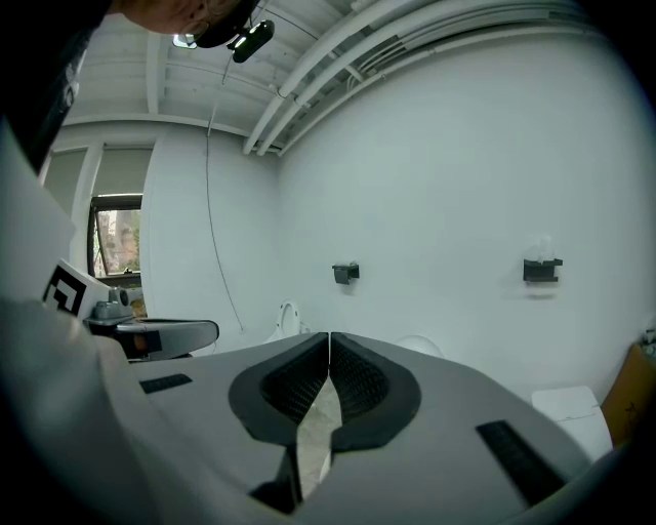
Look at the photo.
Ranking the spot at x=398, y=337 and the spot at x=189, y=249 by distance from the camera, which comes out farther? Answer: the spot at x=189, y=249
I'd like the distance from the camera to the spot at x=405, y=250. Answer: 0.85 metres
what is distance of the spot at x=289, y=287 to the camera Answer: 1.82 metres
